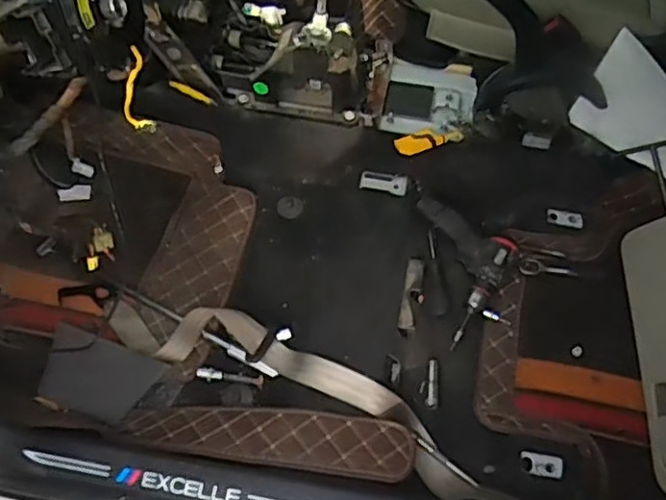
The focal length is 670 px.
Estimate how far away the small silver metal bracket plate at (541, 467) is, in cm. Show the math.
Edge pixels: (520, 460), (563, 468)
Physical size ≈ 6.6 cm
Apparent size = √((563 − 520)² + (468 − 460)²) = 44 px
Depth = focal length × physical size ÷ apparent size = 670 × 6.6 ÷ 44 = 100.5 cm
